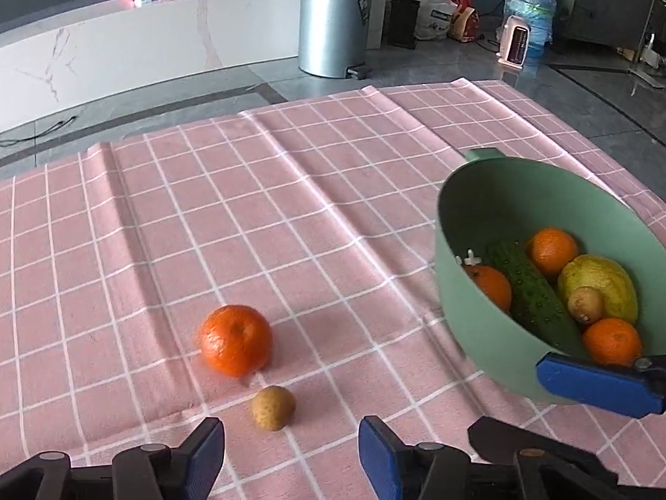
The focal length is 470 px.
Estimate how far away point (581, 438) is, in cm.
25.6
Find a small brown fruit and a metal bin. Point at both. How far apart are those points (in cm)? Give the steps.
Small brown fruit: pixel (273, 407), depth ≈ 24.9 cm
Metal bin: pixel (334, 20), depth ≈ 130.9 cm
Gap in the image plane ≈ 104.6 cm
Depth gap = 130.9 − 24.9 = 106.0 cm
Straight-line distance = √(gap in the image plane² + depth gap²) = √(104.6² + 106.0²) = 148.9 cm
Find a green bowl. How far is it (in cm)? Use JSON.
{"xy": [487, 350], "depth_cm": 24.5}
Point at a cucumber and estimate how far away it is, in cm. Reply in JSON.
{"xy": [533, 291], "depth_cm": 27.8}
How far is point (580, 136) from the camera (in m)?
0.525
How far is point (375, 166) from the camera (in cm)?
43.0
